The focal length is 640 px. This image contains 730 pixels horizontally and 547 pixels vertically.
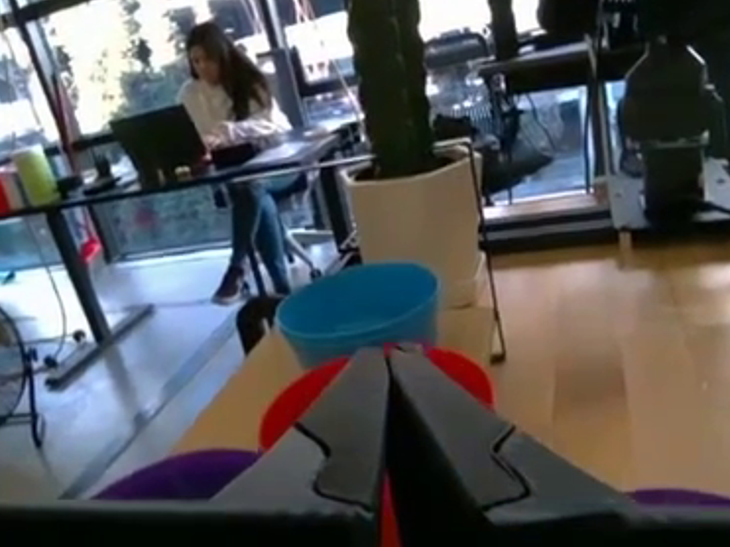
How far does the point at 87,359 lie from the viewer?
293.2 cm

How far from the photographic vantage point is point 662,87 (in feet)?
2.043

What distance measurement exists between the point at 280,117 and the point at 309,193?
0.458 meters

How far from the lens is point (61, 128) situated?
3.697 meters

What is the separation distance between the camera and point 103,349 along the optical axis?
2995mm

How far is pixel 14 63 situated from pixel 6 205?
172.6 centimetres

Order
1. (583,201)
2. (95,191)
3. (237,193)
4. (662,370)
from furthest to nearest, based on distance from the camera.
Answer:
1. (237,193)
2. (95,191)
3. (583,201)
4. (662,370)

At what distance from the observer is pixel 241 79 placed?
9.747 ft

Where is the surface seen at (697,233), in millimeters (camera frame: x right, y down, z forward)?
(345, -42, 682)

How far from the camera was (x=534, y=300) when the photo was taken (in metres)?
0.630

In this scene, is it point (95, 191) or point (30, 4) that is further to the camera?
point (30, 4)

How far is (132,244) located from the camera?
3.951 m

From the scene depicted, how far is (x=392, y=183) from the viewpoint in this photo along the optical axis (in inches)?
22.70

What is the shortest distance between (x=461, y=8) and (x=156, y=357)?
7.322ft

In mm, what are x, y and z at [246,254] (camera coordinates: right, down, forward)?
(-580, -91, 3071)

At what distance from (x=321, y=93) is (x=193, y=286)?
1293mm

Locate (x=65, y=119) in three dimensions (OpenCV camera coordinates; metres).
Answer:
(-1.846, -0.950, 3.783)

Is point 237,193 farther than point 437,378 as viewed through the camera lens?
Yes

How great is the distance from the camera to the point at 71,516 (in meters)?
0.033

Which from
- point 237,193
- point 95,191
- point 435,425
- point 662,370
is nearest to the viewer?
point 435,425

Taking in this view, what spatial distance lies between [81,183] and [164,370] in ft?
2.830

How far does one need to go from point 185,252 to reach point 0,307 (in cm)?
148.6

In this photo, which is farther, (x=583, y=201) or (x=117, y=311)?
(x=117, y=311)
